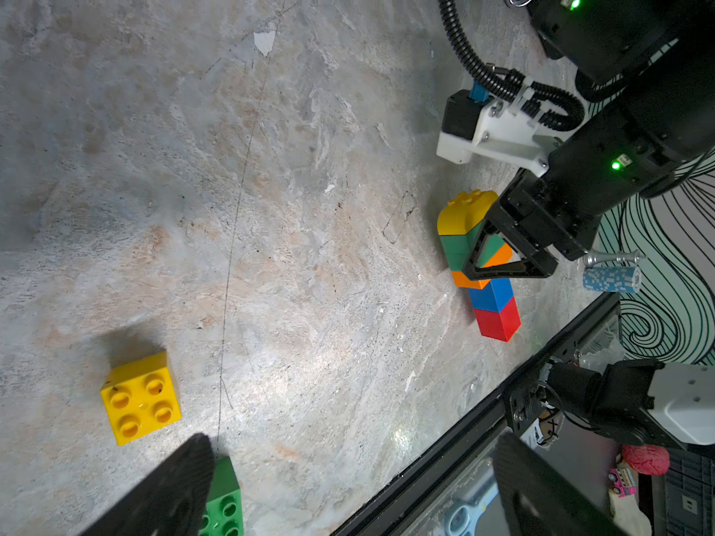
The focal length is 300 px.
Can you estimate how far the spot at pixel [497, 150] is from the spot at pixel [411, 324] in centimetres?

17.4

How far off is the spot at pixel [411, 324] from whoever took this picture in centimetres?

32.5

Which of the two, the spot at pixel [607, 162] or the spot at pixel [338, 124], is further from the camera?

spot at pixel [338, 124]

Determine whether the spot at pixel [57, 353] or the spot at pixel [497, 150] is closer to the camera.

spot at pixel [57, 353]

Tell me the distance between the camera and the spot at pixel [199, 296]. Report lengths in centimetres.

21.5

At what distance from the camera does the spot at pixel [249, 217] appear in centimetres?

23.2

